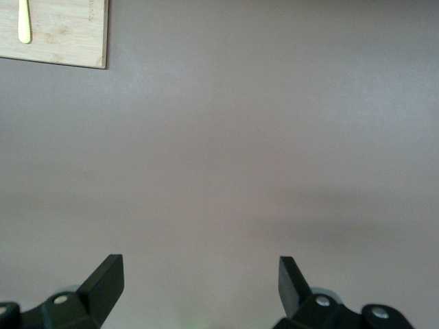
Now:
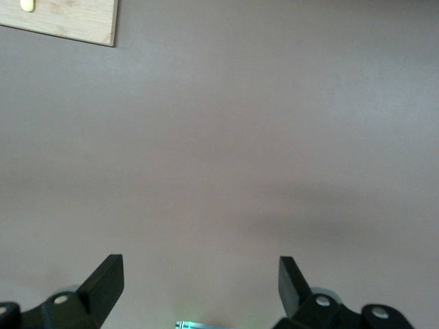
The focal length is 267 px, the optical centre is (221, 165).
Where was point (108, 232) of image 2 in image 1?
[110, 246]
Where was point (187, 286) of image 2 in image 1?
[191, 297]
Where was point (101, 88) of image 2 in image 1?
[96, 108]
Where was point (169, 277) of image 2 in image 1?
[173, 289]
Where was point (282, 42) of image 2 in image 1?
[266, 51]
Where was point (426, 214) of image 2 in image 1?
[428, 212]
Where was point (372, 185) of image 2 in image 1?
[368, 185]
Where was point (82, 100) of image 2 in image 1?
[79, 121]
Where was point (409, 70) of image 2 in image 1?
[394, 69]
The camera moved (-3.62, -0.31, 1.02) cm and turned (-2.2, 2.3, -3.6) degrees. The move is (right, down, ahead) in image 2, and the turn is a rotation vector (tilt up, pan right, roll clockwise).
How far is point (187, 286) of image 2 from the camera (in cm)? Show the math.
In image 1: (191, 297)
Lens distortion: small
Without the rotation = (191, 297) rotated by (2.2, -2.3, 3.6) degrees = (173, 283)
Disparity in x = 173 − 187 = -14 px
Pixels from centre = 173 − 221 = -48 px
Depth = (focal length × move right − pixels from centre × move ahead) / disparity = (267 × (-3.62) − (-48) × 1.02) / (-14) = (-966.54 − (-48.96)) / (-14) = -917.58 / (-14) = 65.5 cm
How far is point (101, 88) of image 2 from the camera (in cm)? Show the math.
In image 1: (96, 108)
Lens distortion: small
Without the rotation = (96, 108) rotated by (2.2, -2.3, 3.6) degrees = (86, 88)
Disparity in x = 86 − 101 = -15 px
Pixels from centre = 86 − 221 = -135 px
Depth = (focal length × move right − pixels from centre × move ahead) / disparity = (267 × (-3.62) − (-135) × 1.02) / (-15) = (-966.54 − (-137.7)) / (-15) = -828.84 / (-15) = 55.3 cm
